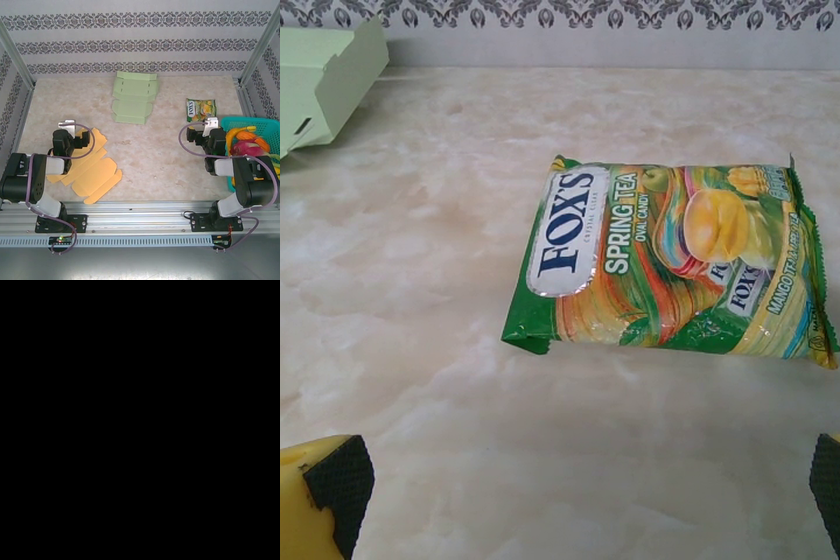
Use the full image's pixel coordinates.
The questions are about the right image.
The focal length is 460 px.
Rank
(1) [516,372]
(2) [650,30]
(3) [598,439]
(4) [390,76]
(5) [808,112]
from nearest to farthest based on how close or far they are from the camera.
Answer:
(3) [598,439] → (1) [516,372] → (5) [808,112] → (2) [650,30] → (4) [390,76]

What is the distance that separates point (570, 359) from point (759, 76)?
33.9cm

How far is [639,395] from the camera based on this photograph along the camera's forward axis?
0.632 feet

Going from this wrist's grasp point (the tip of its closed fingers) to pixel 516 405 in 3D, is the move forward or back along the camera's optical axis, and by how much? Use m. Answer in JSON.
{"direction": "forward", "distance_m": 0.101}

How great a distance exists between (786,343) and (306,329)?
22.1 cm

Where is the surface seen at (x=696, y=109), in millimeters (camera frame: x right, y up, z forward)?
(109, 137, 362)

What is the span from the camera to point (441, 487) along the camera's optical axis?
17.2 cm

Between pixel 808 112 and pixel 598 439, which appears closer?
pixel 598 439

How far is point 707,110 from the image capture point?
1.180ft

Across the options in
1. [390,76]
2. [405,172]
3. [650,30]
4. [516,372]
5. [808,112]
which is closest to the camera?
[516,372]

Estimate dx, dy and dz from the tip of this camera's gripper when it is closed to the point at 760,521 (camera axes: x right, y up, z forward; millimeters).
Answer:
(64, -49, 63)

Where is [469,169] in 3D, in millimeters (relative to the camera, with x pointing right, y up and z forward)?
(-61, 74, 315)

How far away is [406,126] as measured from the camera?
14.17 inches

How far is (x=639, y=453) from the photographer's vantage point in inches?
6.92

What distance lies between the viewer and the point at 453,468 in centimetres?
17.7

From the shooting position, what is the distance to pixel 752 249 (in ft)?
0.684

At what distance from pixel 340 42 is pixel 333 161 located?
0.552 ft

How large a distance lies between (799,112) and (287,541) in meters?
0.402

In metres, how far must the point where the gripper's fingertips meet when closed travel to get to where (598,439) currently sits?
0.093

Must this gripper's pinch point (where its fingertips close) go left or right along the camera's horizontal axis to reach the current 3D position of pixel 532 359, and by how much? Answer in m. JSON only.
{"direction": "left", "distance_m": 0.019}

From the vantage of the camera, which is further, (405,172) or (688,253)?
(405,172)

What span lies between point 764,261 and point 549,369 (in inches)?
4.31

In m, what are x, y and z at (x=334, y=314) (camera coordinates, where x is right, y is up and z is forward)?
(-0.111, -0.017, 0.233)

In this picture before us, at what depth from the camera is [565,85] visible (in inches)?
15.66

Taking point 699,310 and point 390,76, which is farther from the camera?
point 390,76

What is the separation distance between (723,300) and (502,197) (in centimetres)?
15.6

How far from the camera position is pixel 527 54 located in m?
0.420
